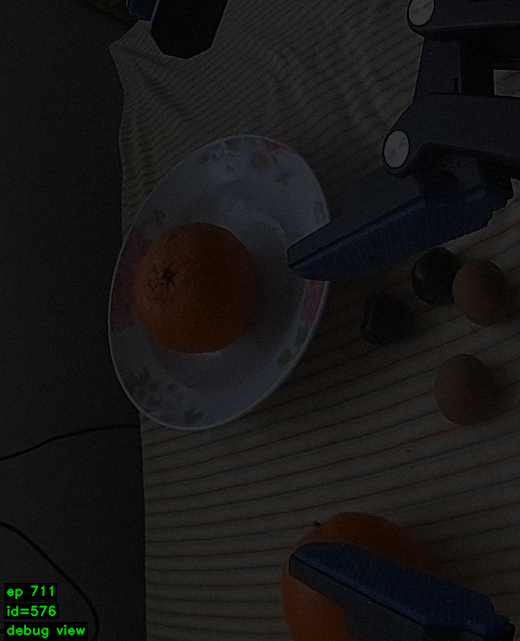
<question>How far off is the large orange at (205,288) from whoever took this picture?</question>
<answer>Approximately 10.1 inches</answer>
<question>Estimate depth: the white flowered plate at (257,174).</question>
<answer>Approximately 11.8 inches</answer>
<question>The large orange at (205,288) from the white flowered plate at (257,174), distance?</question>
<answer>Approximately 3.5 inches</answer>
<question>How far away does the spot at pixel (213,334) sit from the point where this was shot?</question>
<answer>Approximately 10.5 inches</answer>
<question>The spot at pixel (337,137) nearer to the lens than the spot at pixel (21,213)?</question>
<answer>Yes</answer>
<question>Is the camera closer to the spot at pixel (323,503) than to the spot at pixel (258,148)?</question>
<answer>Yes</answer>
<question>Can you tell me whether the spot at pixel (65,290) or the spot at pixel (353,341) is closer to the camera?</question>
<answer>The spot at pixel (353,341)</answer>
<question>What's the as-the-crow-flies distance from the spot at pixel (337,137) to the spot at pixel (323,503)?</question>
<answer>Approximately 8.1 inches</answer>
